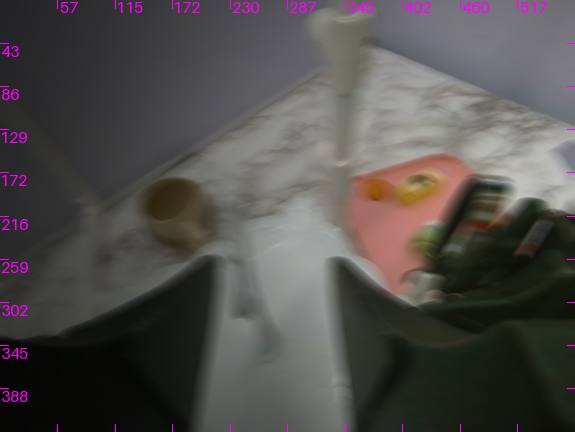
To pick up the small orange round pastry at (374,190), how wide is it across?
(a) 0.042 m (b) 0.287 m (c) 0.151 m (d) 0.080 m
(a)

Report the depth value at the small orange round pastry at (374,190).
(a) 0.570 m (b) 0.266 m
(a)

